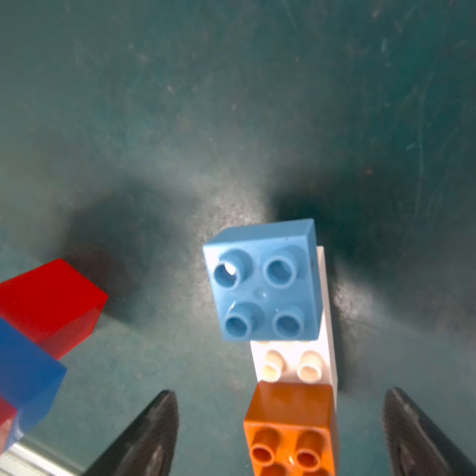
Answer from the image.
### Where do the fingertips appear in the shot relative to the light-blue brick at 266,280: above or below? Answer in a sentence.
In the shot, the fingertips are below the light-blue brick at 266,280.

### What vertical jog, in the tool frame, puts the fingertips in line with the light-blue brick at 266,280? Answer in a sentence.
Viewed through the wrist-mounted camera, the light-blue brick at 266,280 is displaced vertically from the gripper's boresight by 4.3 cm up.

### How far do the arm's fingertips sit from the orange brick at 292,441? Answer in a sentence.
Distance from the claw tips to the orange brick at 292,441 is estimated at 1.6 cm.

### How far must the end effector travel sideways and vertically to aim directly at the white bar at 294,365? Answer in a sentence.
Aiming the tool tip at the white bar at 294,365 without moving forward requires 0.9 cm to the right and 0.1 cm up.

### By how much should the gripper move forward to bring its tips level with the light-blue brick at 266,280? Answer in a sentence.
Measured along the approach axis, the fingertips are short of the light-blue brick at 266,280 by 0.8 cm.

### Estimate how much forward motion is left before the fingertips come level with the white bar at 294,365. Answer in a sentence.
Ignoring sideways offset, the white bar at 294,365 is ahead of the fingertips along the tool axis by 1.7 cm.

